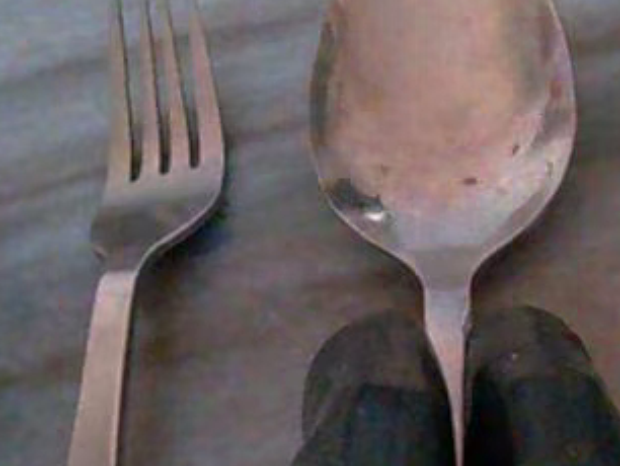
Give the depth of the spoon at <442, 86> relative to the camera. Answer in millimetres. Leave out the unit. 125
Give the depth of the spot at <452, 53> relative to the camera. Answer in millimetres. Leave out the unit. 126
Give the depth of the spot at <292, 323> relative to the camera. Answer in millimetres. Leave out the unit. 115
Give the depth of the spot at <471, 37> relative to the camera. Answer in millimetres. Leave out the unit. 126
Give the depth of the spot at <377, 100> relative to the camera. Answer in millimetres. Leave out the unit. 127
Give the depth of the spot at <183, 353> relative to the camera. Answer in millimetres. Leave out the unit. 117
